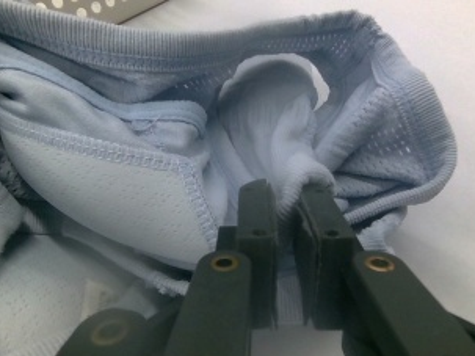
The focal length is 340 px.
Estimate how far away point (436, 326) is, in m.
0.053
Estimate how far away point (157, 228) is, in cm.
10.5
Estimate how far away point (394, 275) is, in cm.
6.6
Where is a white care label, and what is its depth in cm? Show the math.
Position in the image: (99, 297)
Endpoints: (83, 299), (112, 303)
Apparent span = √((112 - 83)² + (303 - 299)²) = 29 px
Actual span ≈ 1.2 cm
Depth = focal length · actual span / apparent span = 340 · 1.2 / 29 = 14.1 cm
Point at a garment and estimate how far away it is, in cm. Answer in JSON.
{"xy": [99, 134], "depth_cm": 10.9}
